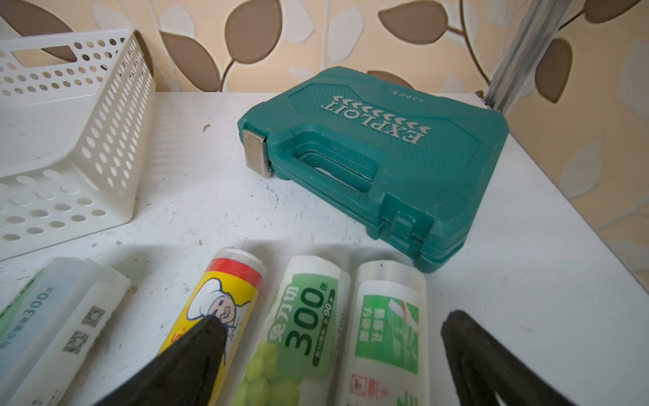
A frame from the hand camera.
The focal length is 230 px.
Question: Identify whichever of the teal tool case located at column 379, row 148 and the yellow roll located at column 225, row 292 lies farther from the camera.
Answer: The teal tool case is the farther one.

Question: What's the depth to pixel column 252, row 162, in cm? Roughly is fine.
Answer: Looks like 25cm.

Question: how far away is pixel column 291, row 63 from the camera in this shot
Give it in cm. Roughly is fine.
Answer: 39cm from the camera.

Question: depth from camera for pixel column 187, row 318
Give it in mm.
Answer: Maybe 136mm.

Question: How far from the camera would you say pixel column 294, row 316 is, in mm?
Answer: Maybe 126mm.

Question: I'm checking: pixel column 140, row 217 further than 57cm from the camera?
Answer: no

